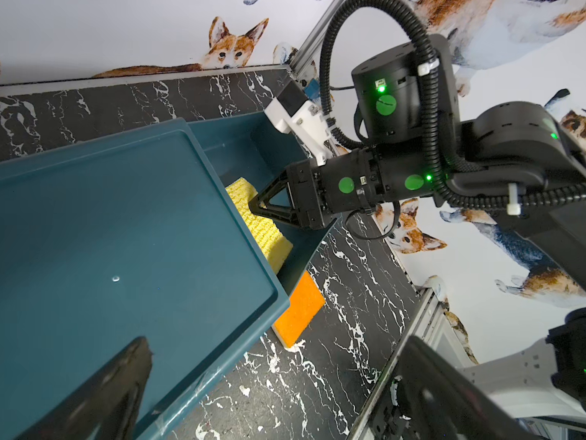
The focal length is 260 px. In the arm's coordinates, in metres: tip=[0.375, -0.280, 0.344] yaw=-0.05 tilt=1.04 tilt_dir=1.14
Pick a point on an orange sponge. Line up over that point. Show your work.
Orange sponge: at (299, 311)
Where the gripper would land: (195, 346)
Gap right in the picture: about 0.236 m
Gap up in the picture: about 0.048 m
Picture right, in the arm's axes = (cos(yaw), sin(yaw)) = (cos(-0.05), sin(-0.05)) = (0.999, -0.050)
Picture up, in the arm's axes = (-sin(yaw), cos(yaw)) = (0.050, 0.999)
Move = gap right * picture right + gap up * picture up = 0.236 * (0.999, -0.050) + 0.048 * (0.050, 0.999) = (0.238, 0.036) m
Goal = tip + move = (0.375, -0.280) + (0.238, 0.036) = (0.613, -0.244) m
Length of the move = sqrt(0.238^2 + 0.036^2) = 0.241 m
Lined up to begin with (within 0.02 m)? 0.241 >= 0.02, so no
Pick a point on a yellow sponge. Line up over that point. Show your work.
Yellow sponge: at (265, 234)
Where the gripper would land: (195, 346)
Gap right in the picture: about 0.079 m
Gap up in the picture: about 0.106 m
Picture right, in the arm's axes = (cos(yaw), sin(yaw)) = (cos(-0.05), sin(-0.05)) = (0.999, -0.050)
Picture up, in the arm's axes = (-sin(yaw), cos(yaw)) = (0.050, 0.999)
Move = gap right * picture right + gap up * picture up = 0.079 * (0.999, -0.050) + 0.106 * (0.050, 0.999) = (0.084, 0.102) m
Goal = tip + move = (0.375, -0.280) + (0.084, 0.102) = (0.459, -0.178) m
Length of the move = sqrt(0.084^2 + 0.102^2) = 0.132 m
Lined up to begin with (within 0.02 m)? 0.132 >= 0.02, so no
